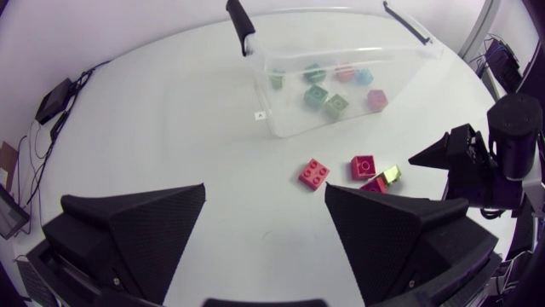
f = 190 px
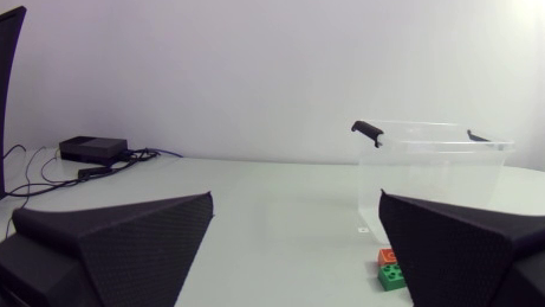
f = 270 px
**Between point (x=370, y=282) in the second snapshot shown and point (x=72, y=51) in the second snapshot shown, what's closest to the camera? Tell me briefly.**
Should be point (x=370, y=282) in the second snapshot shown.

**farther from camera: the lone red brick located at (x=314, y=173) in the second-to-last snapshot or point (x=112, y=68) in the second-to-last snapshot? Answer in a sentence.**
That would be point (x=112, y=68) in the second-to-last snapshot.

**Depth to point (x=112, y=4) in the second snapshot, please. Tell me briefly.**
Roughly 0.695 m.

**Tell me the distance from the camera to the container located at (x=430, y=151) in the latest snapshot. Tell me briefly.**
Maybe 0.319 m.

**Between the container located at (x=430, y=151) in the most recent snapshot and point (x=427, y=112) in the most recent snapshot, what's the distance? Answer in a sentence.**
That's roughly 0.524 m.

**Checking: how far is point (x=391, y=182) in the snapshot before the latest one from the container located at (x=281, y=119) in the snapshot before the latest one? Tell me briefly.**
Around 0.190 m, point to point.

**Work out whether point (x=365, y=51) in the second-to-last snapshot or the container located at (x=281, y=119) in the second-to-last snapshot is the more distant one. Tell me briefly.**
Farther: the container located at (x=281, y=119) in the second-to-last snapshot

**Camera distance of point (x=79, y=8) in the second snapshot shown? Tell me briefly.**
Estimated at 0.698 m.

